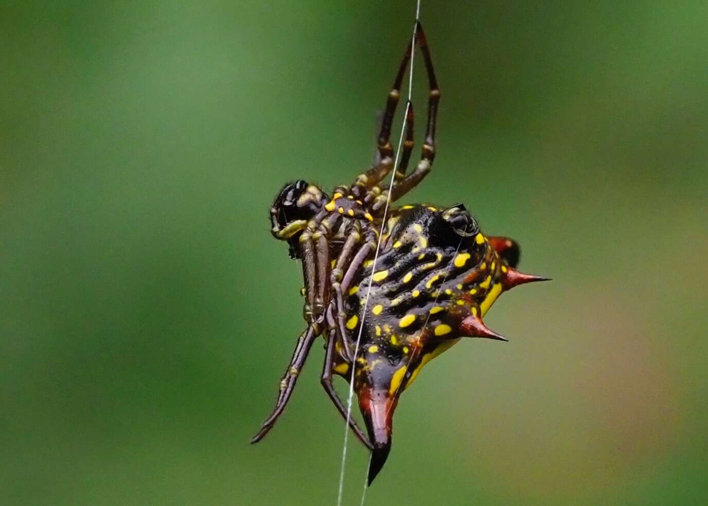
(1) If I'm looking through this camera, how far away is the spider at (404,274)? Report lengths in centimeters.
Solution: ~3.8 centimeters
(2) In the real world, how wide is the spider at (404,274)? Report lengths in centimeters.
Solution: ~1.0 centimeters
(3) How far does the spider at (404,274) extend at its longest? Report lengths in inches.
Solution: ~0.6 inches
